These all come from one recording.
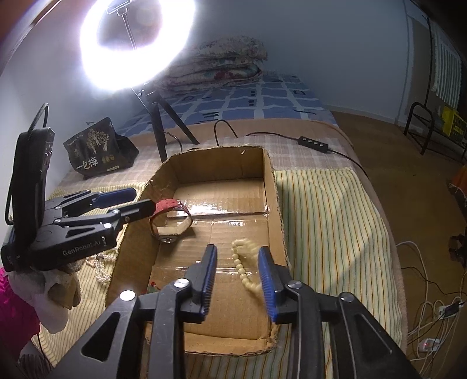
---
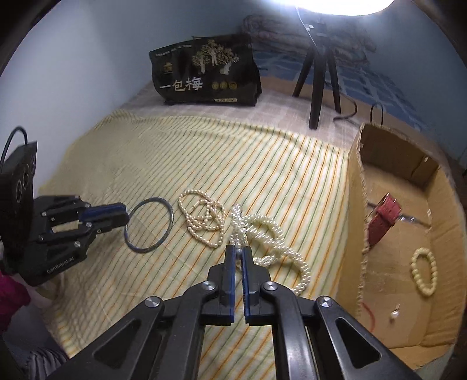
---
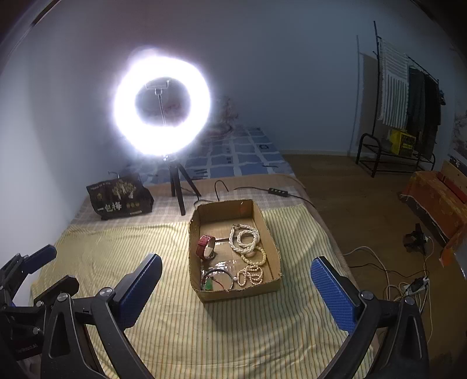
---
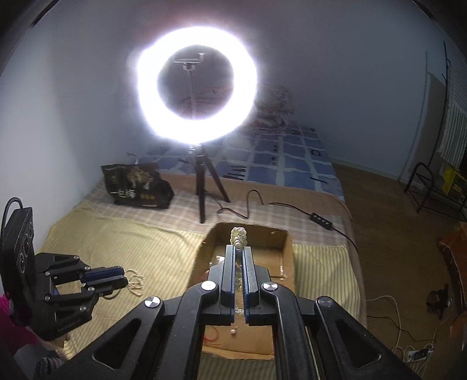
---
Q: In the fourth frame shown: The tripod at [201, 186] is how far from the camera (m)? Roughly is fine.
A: roughly 0.46 metres
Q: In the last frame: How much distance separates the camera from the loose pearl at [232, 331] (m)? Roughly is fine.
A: roughly 0.26 metres
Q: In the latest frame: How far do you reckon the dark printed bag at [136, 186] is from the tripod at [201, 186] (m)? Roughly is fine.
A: roughly 0.21 metres
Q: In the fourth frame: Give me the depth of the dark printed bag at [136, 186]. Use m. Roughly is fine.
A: roughly 0.49 metres
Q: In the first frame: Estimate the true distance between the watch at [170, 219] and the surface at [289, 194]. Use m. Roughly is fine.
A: roughly 0.19 metres
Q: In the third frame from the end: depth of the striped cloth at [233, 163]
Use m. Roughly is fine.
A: roughly 0.23 metres
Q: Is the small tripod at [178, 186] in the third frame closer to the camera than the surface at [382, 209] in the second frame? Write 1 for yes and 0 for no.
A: 0
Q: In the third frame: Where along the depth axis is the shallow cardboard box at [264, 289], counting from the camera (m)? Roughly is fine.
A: roughly 0.31 metres
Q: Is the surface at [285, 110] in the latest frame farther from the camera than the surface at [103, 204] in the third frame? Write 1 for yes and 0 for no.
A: 1
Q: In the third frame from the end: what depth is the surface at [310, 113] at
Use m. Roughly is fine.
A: roughly 0.29 metres
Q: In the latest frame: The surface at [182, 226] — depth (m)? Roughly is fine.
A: roughly 0.46 metres
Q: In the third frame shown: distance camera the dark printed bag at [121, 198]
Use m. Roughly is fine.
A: roughly 0.53 metres
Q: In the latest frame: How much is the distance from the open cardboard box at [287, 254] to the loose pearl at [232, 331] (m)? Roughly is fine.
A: roughly 0.18 metres
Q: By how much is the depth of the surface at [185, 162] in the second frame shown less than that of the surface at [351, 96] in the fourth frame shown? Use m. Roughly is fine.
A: 0.86 metres
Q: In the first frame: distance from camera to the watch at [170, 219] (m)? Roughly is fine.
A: roughly 0.27 metres
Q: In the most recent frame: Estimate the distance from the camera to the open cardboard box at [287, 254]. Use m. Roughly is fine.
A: roughly 0.34 metres
